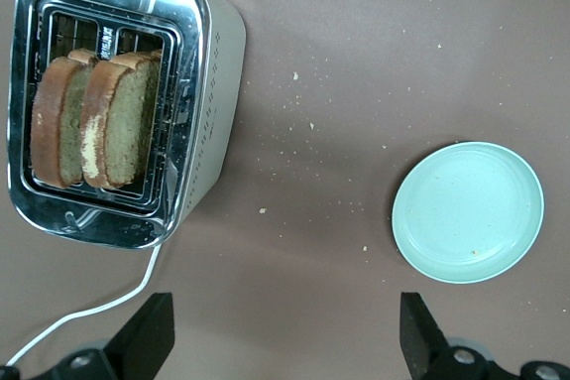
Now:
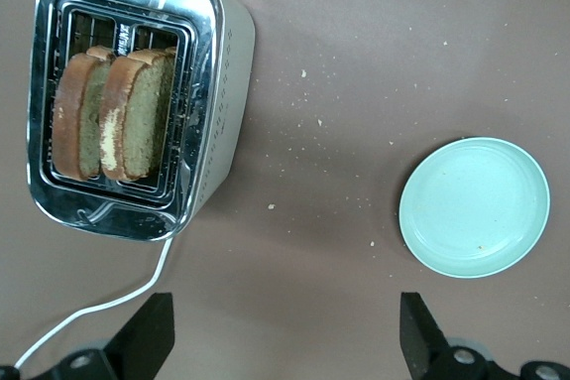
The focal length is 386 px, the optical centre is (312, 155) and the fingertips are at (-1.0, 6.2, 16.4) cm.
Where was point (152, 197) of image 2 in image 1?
[137, 205]
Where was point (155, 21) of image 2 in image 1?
[139, 24]
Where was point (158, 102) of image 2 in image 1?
[143, 107]
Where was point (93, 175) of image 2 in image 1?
[76, 181]
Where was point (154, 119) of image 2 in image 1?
[139, 124]
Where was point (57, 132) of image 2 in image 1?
[36, 139]
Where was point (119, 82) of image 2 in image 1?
[100, 88]
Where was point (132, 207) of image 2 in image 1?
[116, 214]
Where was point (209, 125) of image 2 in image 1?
[196, 131]
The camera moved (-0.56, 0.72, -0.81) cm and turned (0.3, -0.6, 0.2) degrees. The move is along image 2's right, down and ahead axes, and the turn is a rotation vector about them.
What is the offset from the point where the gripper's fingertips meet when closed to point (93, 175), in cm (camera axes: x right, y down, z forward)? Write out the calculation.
Match in image 1: (76, 181)
Lens distortion: small, but there's too little parallax to triangulate reliably
Depth by eye ~ 31.9 cm
Right of the camera ~ -18.3 cm
Down from the camera ~ 1.7 cm
Offset = (right, down, depth) - fingertips = (-18.3, 1.7, 31.9) - (-1.0, 6.2, 16.4) = (-17.3, -4.5, 15.5) cm
Would closing now pinch that exact spot? no
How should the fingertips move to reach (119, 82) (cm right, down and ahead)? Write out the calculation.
Match in image 1: (100, 88)
Lens distortion: small
Corrected for the turn = (100, 88) rotated by (-0.3, 0.6, -0.2) degrees = (105, 91)
Shift in x = 105 - 119 = -14 px
Pixels from centre = 105 - 312 = -207 px
Depth = (focal length * move right - pixels from centre * move ahead) / shift = (386 * (-0.56) - (-207) * (-0.81)) / (-14) = (-216.16 - 167.67) / (-14) = -383.83 / (-14) = 27.4 cm
Right of the camera = (x - centre x) * depth / focal length = (119 - 312) * 27.4 / 386 = -13.7 cm
Down from the camera = (y - centre y) * depth / focal length = (82 - 155) * 27.4 / 386 = -5.2 cm
Offset = (right, down, depth) - fingertips = (-13.7, -5.2, 27.4) - (-1.0, 6.2, 16.4) = (-12.7, -11.4, 11.0) cm
Would closing now pinch that exact spot? no
